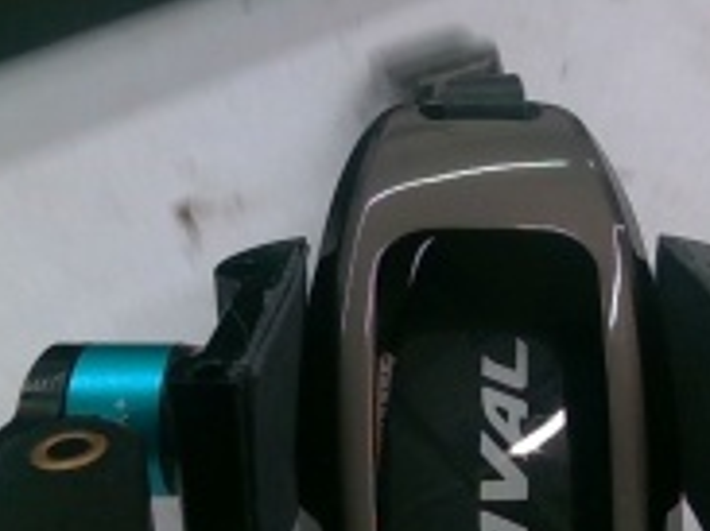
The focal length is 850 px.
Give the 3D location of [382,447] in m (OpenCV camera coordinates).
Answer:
(0.003, 0.020, 0.093)

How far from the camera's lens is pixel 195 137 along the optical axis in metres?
0.170

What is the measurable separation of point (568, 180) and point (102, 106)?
10.6 centimetres

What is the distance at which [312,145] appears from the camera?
0.170 metres

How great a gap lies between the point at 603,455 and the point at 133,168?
0.110m

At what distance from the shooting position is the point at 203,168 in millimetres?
166

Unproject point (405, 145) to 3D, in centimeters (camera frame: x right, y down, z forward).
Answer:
(0.7, -1.5, 10.9)

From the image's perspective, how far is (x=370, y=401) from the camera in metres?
0.094

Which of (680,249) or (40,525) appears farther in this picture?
(680,249)

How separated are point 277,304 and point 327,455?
0.059 ft

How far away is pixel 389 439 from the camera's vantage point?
3.68 inches

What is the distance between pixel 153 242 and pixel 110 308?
0.59 inches

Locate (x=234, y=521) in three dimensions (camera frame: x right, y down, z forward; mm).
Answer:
(-11, 24, 79)

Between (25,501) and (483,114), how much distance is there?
0.080m

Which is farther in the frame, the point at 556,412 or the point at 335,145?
the point at 335,145

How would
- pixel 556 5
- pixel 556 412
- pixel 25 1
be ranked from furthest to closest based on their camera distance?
pixel 556 5, pixel 25 1, pixel 556 412

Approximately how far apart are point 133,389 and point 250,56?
0.115 metres

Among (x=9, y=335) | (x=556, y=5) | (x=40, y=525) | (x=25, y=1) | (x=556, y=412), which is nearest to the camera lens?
(x=40, y=525)

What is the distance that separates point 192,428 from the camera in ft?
0.255

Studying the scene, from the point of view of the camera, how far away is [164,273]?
0.153 m

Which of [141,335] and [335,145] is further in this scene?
[335,145]

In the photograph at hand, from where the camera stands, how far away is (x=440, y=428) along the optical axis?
93mm

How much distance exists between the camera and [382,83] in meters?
0.179
